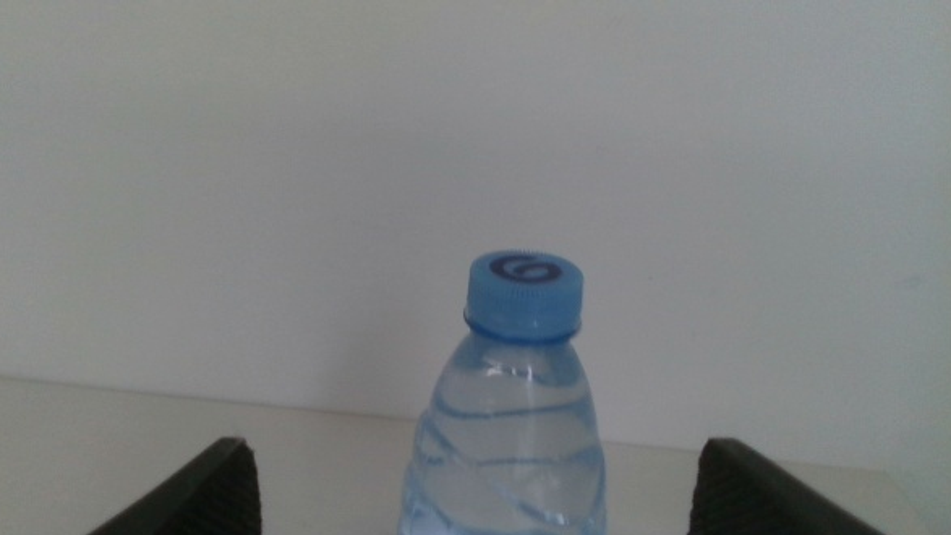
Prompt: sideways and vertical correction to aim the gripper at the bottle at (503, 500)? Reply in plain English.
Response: The offset is 0.4 inches to the right and 2.3 inches down.

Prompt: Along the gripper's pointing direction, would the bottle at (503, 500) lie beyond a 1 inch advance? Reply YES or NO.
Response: YES.

